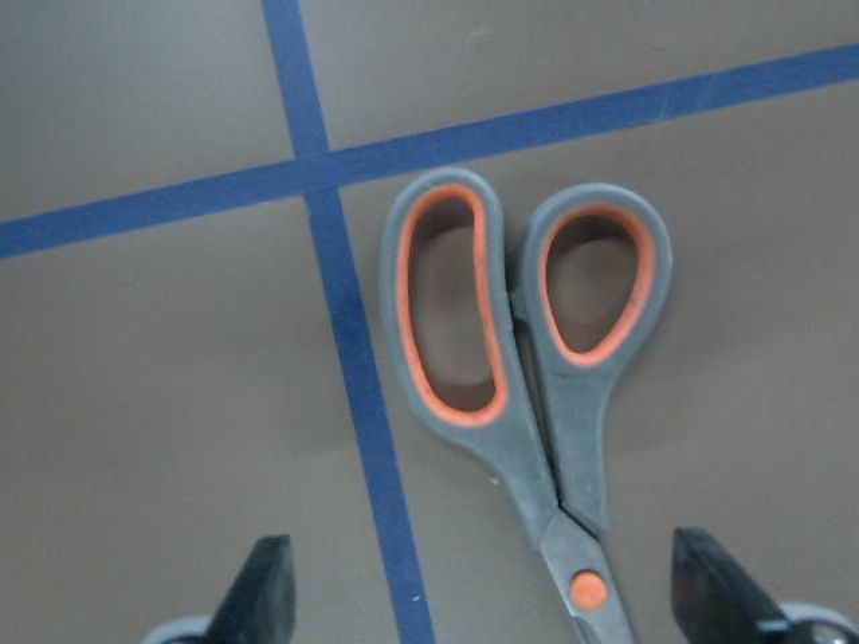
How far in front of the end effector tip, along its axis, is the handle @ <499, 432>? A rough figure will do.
1 cm.

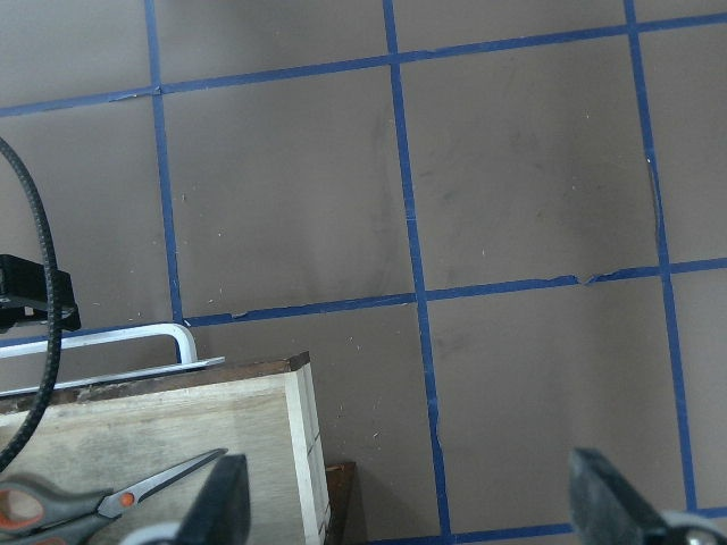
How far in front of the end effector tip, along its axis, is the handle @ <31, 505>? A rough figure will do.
22 cm.

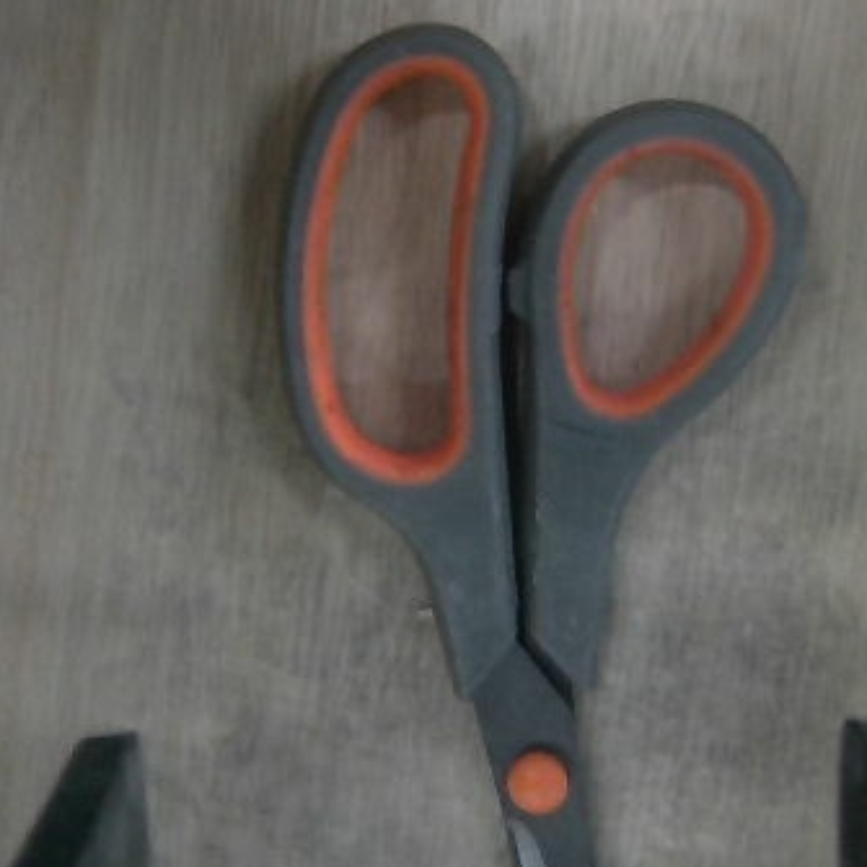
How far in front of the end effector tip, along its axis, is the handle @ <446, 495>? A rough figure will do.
3 cm.

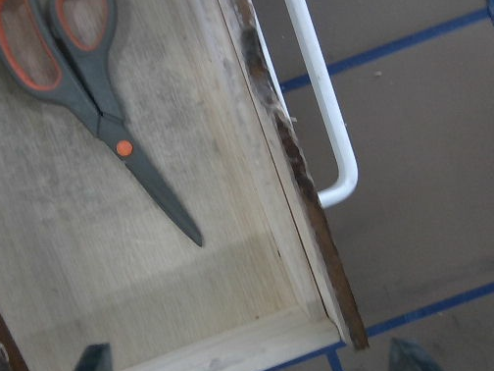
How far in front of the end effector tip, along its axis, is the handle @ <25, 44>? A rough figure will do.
13 cm.

